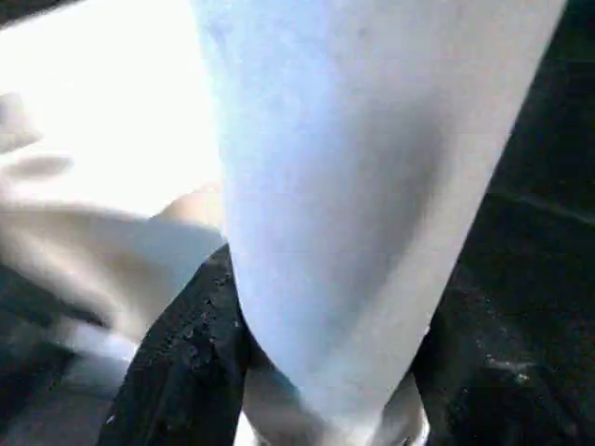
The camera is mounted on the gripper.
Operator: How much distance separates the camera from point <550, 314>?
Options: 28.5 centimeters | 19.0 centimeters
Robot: 19.0 centimeters
